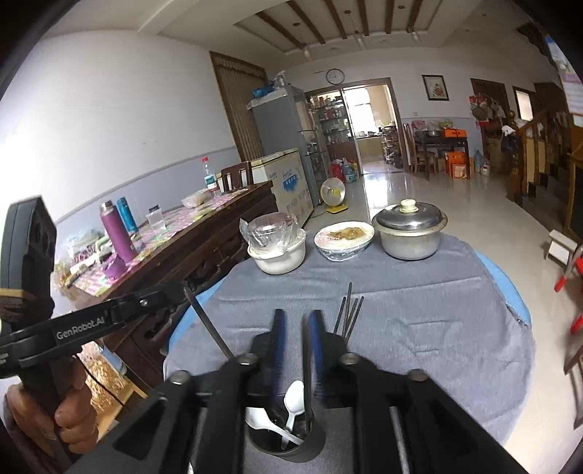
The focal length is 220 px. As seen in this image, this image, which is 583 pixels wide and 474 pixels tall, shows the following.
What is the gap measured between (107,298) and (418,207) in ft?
2.690

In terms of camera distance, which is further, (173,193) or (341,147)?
(341,147)

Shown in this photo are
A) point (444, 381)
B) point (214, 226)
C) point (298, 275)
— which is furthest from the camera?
point (214, 226)

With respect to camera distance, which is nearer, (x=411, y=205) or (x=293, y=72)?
(x=411, y=205)

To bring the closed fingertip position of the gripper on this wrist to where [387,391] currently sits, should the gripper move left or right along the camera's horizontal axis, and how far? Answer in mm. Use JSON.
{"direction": "right", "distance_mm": 30}

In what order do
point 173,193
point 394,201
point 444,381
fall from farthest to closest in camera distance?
point 394,201, point 173,193, point 444,381

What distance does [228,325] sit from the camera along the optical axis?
519 mm

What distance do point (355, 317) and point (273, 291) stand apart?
0.796ft

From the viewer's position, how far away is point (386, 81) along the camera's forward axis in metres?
3.119

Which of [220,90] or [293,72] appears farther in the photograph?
[293,72]

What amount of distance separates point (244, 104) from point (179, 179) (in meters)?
1.713

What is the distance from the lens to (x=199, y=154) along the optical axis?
6.175 feet

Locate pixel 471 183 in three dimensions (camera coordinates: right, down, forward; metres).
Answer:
(2.883, -1.204, 2.678)

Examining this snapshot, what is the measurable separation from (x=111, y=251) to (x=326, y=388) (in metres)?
1.055

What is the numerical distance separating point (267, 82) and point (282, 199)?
2852 mm

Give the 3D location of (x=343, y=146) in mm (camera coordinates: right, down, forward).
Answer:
(1006, -2313, 4203)

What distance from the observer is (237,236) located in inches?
33.65

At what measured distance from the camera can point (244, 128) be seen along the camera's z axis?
255.6cm

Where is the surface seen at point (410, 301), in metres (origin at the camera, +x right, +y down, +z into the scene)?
(0.250, 0.096, 0.432)

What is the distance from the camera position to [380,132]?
414.5cm

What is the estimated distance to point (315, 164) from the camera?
308.0 cm

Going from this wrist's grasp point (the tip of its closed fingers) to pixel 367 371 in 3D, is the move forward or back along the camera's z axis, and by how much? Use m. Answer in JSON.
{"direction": "back", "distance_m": 0.060}

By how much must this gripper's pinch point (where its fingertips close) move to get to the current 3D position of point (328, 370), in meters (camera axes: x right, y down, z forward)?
(0.011, 0.005, -0.055)

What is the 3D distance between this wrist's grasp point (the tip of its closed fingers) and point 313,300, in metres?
0.406

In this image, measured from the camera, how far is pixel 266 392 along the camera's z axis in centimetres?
6.4

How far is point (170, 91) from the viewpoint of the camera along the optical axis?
56.10 inches

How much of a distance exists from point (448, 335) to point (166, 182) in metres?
1.970
